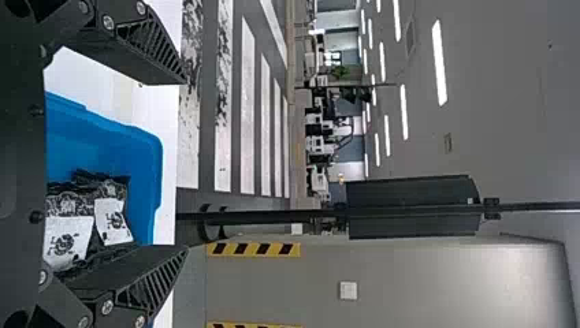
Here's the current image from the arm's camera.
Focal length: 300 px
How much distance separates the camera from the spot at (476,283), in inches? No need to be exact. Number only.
84

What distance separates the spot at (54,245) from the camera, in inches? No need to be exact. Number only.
13

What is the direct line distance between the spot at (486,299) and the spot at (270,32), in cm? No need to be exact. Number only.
503

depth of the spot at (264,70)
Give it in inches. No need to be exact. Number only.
191

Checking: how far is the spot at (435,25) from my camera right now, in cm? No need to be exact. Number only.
446

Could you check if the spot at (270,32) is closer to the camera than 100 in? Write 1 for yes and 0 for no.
0

